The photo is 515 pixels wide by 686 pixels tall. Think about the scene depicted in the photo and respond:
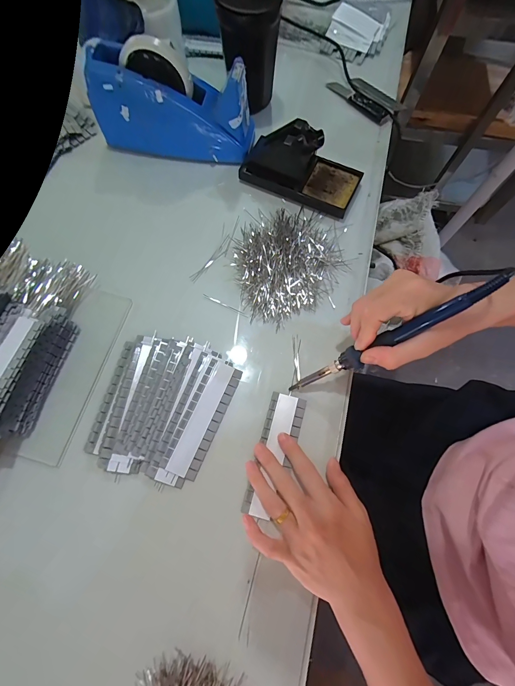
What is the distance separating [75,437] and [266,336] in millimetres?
238

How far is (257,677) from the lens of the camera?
0.913 ft

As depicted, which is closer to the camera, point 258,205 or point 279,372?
point 279,372

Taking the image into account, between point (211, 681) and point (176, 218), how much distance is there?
1.649ft

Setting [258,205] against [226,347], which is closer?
[226,347]

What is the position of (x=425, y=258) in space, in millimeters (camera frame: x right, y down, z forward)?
(444, -222, 839)

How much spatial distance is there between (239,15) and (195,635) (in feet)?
2.213

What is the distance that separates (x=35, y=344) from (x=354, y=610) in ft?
1.277

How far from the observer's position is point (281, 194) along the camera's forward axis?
44.6 cm

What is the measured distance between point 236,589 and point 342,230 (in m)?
0.432

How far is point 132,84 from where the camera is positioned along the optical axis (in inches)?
15.48

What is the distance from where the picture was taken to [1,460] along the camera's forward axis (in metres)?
0.335

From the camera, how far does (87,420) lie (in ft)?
1.147

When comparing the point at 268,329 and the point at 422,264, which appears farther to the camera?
the point at 422,264

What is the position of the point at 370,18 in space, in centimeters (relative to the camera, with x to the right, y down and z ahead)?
(19.6, -56.4, 55.1)

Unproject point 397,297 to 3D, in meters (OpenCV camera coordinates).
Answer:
(0.120, -0.039, 0.273)

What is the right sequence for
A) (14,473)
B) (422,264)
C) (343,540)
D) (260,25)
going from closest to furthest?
1. (343,540)
2. (14,473)
3. (260,25)
4. (422,264)

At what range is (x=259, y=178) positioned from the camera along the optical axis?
44.5 cm

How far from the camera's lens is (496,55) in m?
1.070

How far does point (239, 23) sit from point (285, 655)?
69.1 cm

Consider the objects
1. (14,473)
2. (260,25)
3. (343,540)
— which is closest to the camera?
(343,540)

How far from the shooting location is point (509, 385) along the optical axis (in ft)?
3.918

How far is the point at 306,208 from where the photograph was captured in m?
0.444
